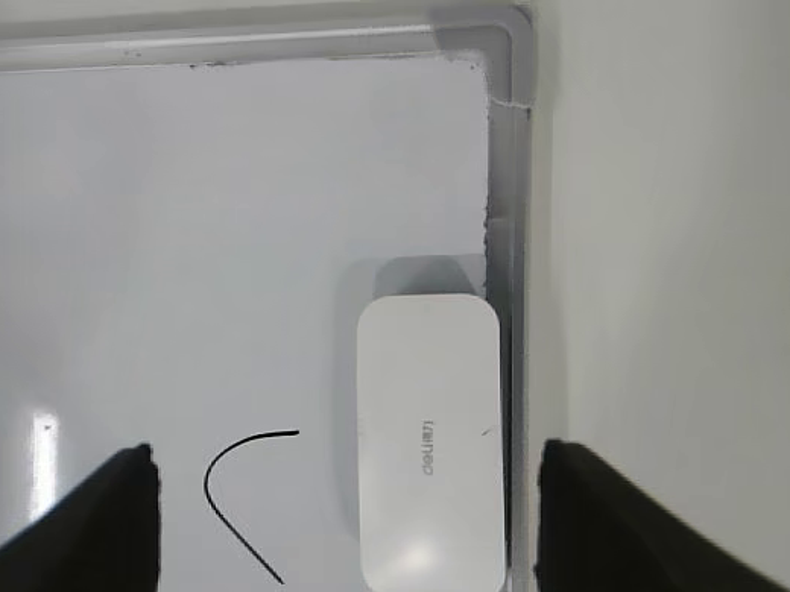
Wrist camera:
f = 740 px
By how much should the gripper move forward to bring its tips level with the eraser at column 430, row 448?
Around 186 millimetres forward.
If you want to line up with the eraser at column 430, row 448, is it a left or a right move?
Confirmed: right.
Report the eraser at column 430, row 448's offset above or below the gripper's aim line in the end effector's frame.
It's 113 millimetres down in the gripper's frame.
